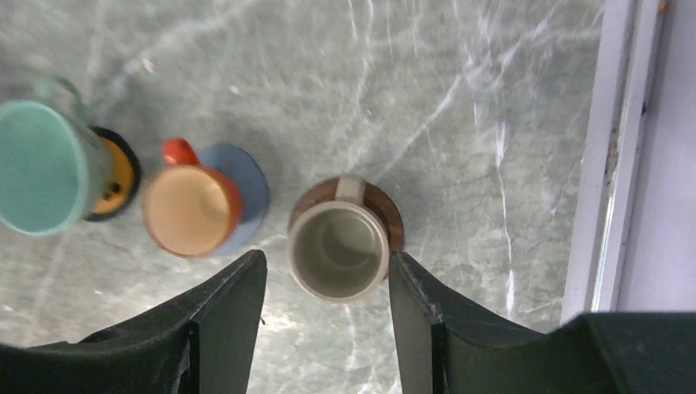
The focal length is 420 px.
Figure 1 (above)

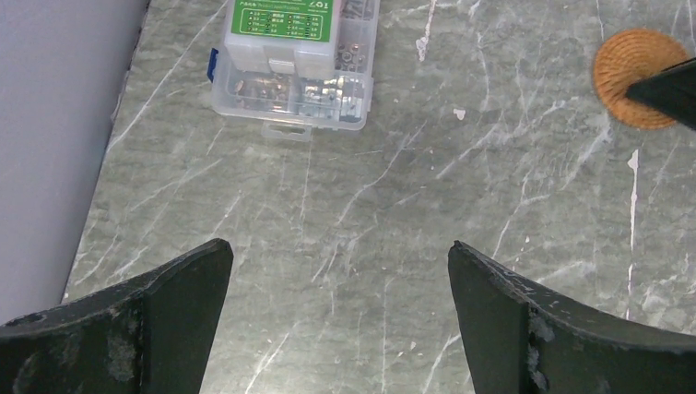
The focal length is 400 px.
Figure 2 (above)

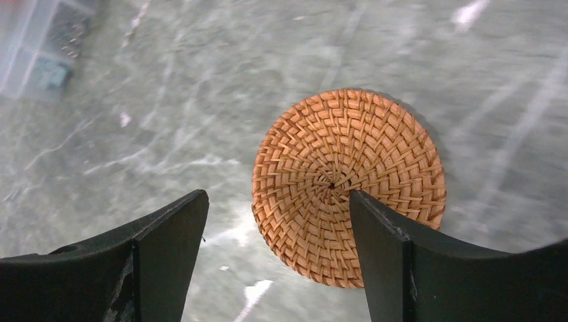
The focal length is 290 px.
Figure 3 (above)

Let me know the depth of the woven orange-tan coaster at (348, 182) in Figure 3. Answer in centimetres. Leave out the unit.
15.6
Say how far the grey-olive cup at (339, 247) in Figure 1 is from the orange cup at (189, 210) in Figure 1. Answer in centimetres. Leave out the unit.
11.1
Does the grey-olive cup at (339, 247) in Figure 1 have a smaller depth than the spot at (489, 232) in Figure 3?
No.
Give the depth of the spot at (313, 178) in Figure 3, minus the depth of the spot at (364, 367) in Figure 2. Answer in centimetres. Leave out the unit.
-18.3
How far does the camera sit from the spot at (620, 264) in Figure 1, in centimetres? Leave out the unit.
31.8
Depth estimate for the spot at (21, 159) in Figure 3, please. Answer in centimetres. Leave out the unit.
31.4
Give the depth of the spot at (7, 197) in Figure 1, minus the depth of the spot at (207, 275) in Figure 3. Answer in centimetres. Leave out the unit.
10.5
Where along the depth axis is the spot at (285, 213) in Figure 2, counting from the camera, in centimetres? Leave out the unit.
36.8
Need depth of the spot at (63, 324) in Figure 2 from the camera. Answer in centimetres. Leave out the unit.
7.1
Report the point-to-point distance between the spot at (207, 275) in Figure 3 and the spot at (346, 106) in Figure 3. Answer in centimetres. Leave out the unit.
14.4
